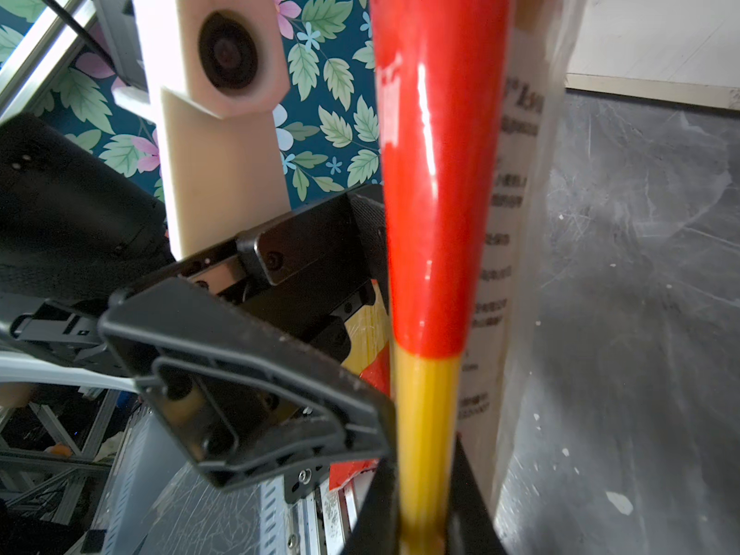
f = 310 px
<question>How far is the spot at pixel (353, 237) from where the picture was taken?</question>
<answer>16.0 centimeters</answer>
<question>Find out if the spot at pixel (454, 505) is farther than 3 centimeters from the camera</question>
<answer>yep</answer>
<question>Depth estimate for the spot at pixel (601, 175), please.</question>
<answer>26.3 centimeters</answer>
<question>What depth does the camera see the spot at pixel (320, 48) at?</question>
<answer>48.5 centimeters</answer>
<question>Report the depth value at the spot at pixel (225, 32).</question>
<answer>10.3 centimeters</answer>
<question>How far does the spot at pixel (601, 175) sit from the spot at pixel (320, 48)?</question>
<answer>43.8 centimeters</answer>
